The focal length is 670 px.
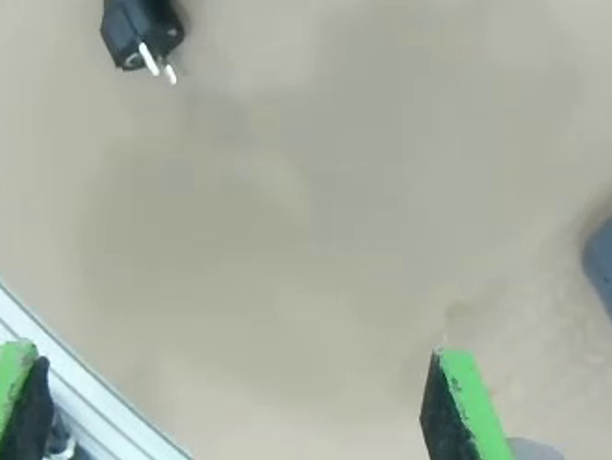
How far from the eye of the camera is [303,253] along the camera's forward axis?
0.36 meters

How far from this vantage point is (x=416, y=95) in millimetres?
323

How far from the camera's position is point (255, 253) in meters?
0.36

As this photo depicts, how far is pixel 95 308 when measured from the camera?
383 millimetres

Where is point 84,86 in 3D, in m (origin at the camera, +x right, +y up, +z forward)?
(-0.117, 0.074, 0.337)

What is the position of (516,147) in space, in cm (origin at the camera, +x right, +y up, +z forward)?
(10.6, 4.1, 32.7)

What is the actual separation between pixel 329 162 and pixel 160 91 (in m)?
0.09

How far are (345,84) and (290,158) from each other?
4.7cm

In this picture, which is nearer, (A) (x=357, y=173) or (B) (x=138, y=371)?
(A) (x=357, y=173)

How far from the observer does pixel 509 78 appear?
0.32 metres

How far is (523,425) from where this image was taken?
0.38m

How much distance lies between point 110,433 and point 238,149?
376 millimetres

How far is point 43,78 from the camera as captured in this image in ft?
1.11

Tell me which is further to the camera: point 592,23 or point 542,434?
point 542,434

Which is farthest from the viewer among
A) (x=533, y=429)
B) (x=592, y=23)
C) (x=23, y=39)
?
(x=533, y=429)

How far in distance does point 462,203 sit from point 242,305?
0.13 metres

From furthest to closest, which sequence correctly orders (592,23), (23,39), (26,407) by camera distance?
(23,39) → (592,23) → (26,407)

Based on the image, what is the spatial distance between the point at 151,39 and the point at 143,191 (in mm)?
89

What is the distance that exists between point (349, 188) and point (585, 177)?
0.12 metres

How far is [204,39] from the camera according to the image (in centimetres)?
32.4

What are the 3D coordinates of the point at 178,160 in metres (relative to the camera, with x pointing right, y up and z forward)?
(-0.066, 0.036, 0.346)

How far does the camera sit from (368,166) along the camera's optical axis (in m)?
0.34

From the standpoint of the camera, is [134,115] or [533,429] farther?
[533,429]
